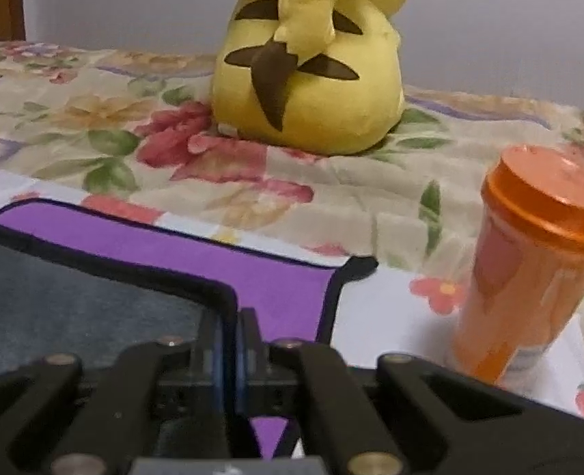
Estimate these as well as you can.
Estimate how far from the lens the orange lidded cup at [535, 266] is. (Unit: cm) It's about 22.0 centimetres away.
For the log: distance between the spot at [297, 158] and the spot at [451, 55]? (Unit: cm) 111.1 centimetres
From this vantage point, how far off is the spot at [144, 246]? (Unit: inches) Roughly 14.5 inches from the viewpoint.
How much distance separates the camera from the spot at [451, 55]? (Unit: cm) That's 143.5 centimetres.
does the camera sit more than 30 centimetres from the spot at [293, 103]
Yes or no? yes
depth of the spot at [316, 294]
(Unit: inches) I'd say 13.4 inches.
